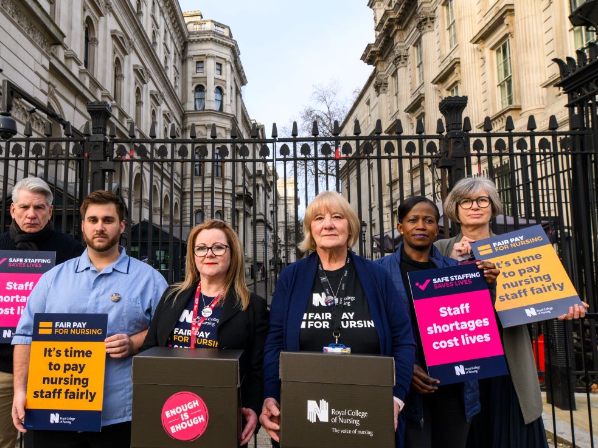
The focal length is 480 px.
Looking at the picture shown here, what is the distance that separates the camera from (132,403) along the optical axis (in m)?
2.26

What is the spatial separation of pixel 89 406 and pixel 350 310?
1430 millimetres

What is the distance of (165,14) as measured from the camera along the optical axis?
43650 millimetres

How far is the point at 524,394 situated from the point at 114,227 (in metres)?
2.66

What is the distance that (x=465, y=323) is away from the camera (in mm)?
2840

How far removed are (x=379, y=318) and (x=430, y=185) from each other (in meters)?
16.8

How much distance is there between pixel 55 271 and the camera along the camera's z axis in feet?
8.63

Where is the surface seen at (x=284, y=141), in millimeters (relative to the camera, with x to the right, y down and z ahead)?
(-162, -847, 4894)

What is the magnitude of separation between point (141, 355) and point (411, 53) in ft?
99.6

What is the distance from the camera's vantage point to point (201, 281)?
8.53 feet

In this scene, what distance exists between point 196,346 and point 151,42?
127ft

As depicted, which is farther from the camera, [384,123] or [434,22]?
[384,123]

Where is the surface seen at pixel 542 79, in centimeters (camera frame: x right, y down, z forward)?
(752, -452, 1582)

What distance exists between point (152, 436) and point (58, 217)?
800 centimetres

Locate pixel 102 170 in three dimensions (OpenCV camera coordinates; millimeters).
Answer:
(-1930, -524, 4488)

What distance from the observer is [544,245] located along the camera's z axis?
3203 mm

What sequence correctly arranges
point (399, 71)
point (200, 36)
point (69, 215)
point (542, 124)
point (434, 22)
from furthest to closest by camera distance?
point (200, 36) > point (399, 71) > point (434, 22) > point (542, 124) > point (69, 215)

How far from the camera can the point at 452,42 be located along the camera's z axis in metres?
24.1

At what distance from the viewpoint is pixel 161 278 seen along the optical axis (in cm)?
274

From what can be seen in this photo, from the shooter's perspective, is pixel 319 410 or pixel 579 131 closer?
pixel 319 410

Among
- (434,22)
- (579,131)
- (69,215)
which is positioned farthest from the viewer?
(434,22)

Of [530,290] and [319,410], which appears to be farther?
[530,290]

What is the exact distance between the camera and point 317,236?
2595mm
